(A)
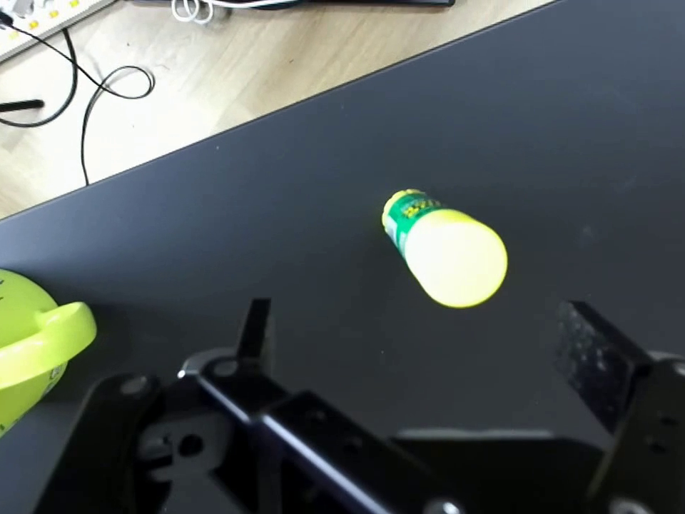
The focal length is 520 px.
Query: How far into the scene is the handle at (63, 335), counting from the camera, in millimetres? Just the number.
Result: 233
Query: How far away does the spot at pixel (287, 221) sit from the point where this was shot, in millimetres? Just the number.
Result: 289
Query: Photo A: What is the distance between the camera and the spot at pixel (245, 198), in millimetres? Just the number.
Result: 286
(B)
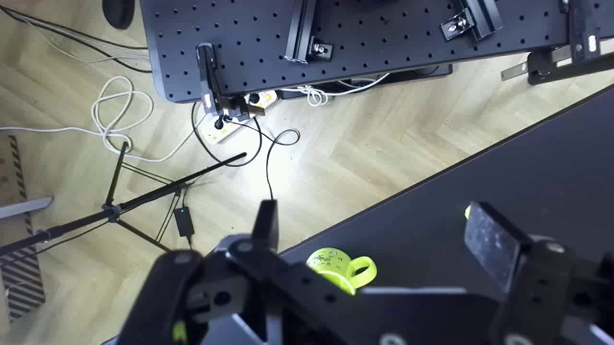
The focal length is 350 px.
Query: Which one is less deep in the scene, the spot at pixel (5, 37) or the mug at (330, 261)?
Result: mug at (330, 261)
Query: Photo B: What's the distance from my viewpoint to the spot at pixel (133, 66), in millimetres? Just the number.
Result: 1377
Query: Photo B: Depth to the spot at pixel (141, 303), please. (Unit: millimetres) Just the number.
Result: 89
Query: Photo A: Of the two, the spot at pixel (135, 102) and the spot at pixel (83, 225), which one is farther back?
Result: spot at pixel (135, 102)
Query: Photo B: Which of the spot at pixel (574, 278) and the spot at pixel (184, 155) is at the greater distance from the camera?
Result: spot at pixel (184, 155)
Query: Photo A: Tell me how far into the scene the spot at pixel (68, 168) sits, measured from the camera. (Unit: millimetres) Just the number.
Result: 1022
